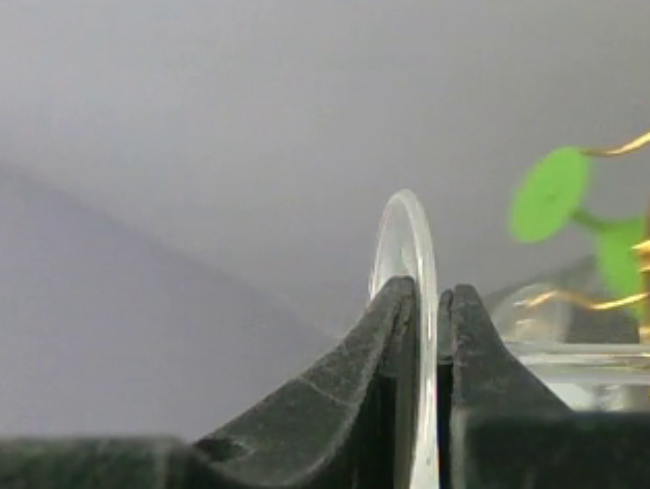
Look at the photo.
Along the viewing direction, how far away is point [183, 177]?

About 95.7 centimeters from the camera.

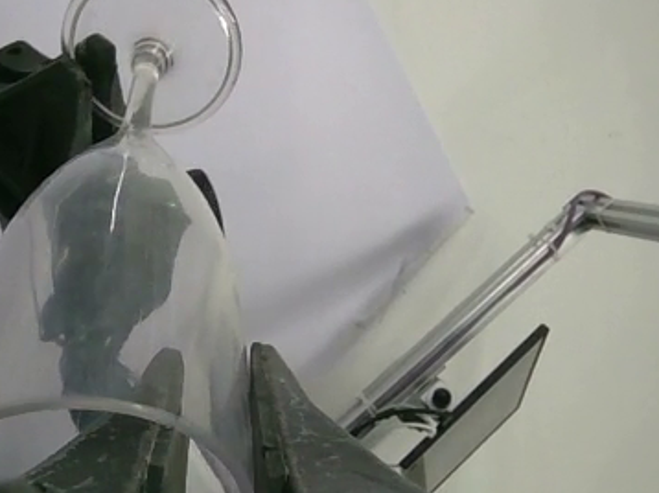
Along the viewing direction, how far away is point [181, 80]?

About 27.6 centimeters from the camera.

